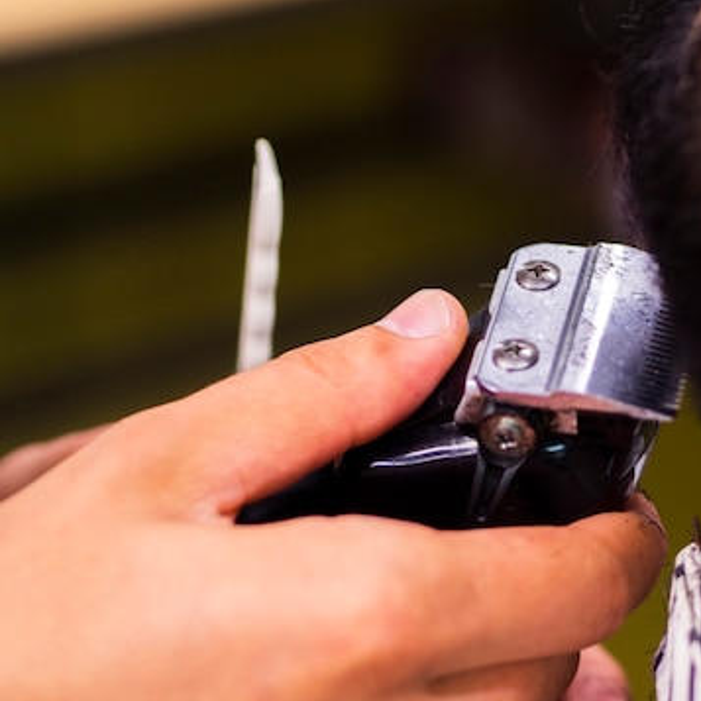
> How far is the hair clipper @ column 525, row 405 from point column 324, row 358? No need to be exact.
6 cm
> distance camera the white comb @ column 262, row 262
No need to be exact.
63 cm
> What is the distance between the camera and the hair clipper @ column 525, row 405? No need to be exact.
56 cm
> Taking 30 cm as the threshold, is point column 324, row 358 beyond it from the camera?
yes
